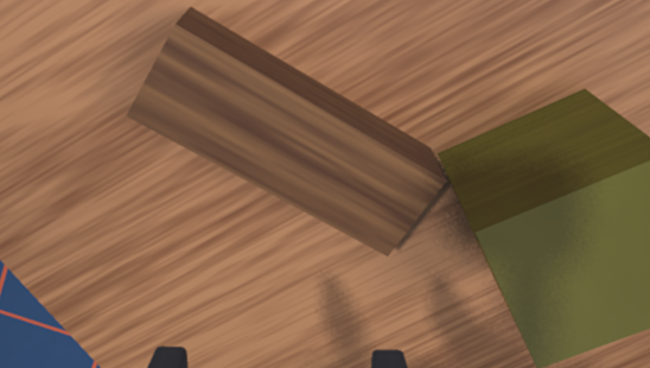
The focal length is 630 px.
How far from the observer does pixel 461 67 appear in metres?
0.241

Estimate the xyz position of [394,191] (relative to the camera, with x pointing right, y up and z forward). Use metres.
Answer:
(0.025, -0.003, 0.229)

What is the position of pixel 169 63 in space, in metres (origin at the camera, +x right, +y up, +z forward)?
(-0.052, 0.040, 0.206)

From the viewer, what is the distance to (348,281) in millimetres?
283

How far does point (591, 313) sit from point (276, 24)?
14.9 cm

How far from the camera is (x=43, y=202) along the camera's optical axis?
261 millimetres

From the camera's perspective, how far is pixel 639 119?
253 millimetres

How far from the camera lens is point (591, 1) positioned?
23.1 centimetres

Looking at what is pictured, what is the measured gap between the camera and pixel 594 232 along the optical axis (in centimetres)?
20.3

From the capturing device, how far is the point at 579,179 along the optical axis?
0.655ft

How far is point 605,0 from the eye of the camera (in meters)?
0.231
